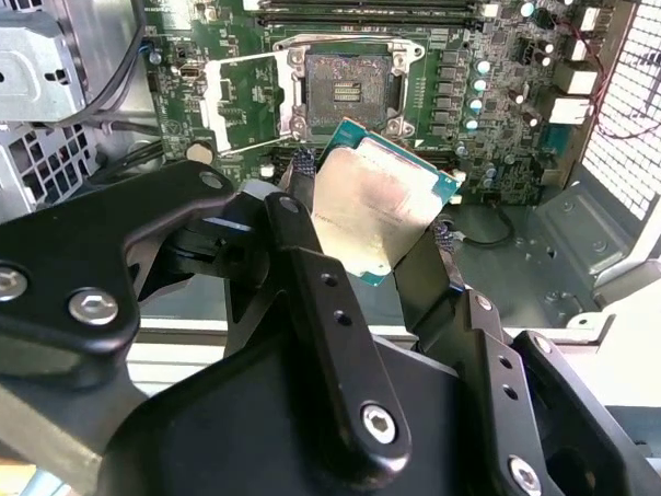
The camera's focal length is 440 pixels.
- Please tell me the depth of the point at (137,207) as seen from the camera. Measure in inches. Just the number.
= 3.3
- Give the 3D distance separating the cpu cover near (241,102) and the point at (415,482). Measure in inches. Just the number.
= 11.7
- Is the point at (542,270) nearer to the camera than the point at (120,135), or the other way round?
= point at (542,270)
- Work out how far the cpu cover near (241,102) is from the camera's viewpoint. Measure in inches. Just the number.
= 12.4
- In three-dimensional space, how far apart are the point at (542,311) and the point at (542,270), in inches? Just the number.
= 1.6
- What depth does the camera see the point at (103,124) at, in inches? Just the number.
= 13.5
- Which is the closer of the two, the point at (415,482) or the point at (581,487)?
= point at (415,482)
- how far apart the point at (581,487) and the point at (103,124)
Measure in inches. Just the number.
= 14.7
